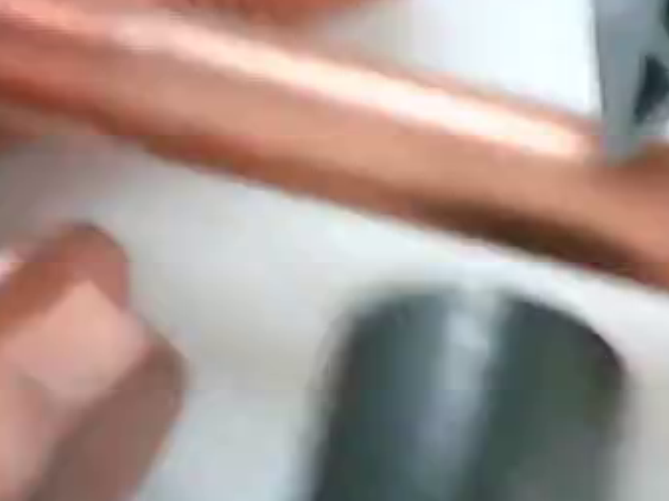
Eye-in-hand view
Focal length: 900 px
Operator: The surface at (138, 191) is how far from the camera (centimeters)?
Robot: About 13.9 cm.
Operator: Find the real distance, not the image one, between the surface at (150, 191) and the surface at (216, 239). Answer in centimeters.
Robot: About 1.2 cm.
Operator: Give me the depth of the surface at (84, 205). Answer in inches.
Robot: About 5.5 in.
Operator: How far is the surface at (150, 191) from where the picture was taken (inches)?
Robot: About 5.5 in.
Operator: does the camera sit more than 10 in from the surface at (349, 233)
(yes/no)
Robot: No.
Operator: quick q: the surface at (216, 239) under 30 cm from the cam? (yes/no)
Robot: Yes.
